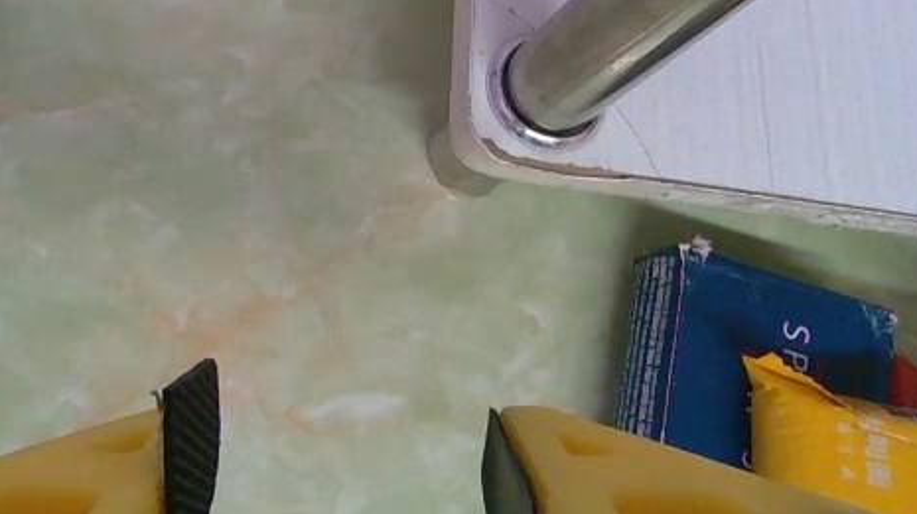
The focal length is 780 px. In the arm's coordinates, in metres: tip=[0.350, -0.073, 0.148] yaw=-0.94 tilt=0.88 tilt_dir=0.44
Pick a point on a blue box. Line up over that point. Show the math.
Blue box: at (750, 341)
Spot straight below the gripper: (252, 414)
Gap right in the picture: about 0.140 m
Gap up in the picture: about 0.022 m
Picture right, in the arm's axes = (cos(yaw), sin(yaw)) = (cos(-0.94), sin(-0.94)) = (0.590, -0.808)
Picture up, in the arm's axes = (-sin(yaw), cos(yaw)) = (0.808, 0.590)
Move = gap right * picture right + gap up * picture up = 0.140 * (0.590, -0.808) + 0.022 * (0.808, 0.590) = (0.100, -0.100) m
New position = tip + move = (0.350, -0.073) + (0.100, -0.100) = (0.450, -0.173) m
Distance to move = sqrt(0.100^2 + (-0.100)^2) = 0.141 m
Lined up before the move (within 0.02 m)? 0.141 >= 0.02, so no
